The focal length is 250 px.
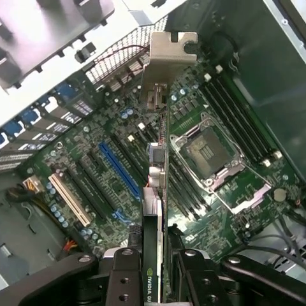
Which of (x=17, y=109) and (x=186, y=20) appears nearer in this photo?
(x=17, y=109)

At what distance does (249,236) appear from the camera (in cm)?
37.4

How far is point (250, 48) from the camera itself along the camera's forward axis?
29.2 cm

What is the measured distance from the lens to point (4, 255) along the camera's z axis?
22.8cm

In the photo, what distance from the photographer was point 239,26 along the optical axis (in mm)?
282

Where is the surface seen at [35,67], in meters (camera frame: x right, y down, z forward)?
(-0.174, -0.127, 0.365)

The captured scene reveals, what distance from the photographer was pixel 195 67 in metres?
0.363

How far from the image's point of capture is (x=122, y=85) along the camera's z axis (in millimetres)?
342

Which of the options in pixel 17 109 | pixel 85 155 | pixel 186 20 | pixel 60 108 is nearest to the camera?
pixel 17 109

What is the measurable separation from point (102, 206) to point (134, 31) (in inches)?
9.33

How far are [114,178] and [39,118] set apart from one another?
147mm

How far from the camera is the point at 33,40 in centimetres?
36.2

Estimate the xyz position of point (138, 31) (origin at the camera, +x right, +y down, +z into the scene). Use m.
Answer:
(-0.014, -0.113, 0.232)

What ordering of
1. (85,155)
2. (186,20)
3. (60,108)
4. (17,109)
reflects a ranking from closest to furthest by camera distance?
(17,109), (60,108), (186,20), (85,155)

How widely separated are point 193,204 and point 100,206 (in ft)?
0.441

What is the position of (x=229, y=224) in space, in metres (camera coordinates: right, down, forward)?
(0.113, 0.106, 0.372)

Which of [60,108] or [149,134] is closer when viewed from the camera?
[60,108]

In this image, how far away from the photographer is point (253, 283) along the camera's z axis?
8.9 cm

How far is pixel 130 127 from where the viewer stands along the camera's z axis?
1.174ft

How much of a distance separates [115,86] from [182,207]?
0.638 ft

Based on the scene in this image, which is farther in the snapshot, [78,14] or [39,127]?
[78,14]

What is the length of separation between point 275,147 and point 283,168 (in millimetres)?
34

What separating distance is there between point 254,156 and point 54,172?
0.290 metres
